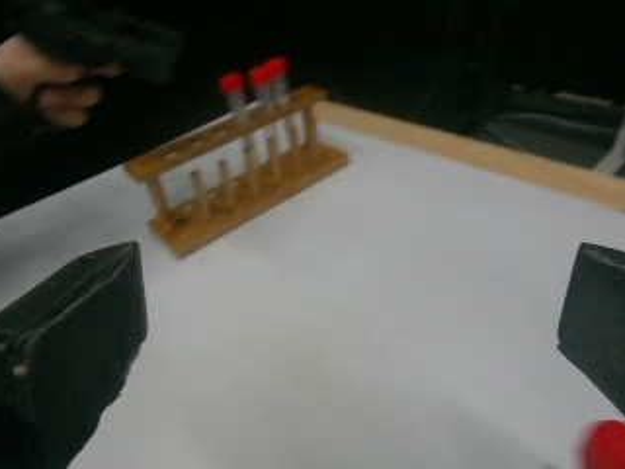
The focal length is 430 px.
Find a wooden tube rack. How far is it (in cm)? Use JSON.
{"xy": [188, 223], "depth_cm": 43.7}
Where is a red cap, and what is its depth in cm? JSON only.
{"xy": [229, 83], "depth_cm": 42.2}
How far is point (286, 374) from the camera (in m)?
0.30
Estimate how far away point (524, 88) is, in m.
2.06
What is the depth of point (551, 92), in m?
2.02
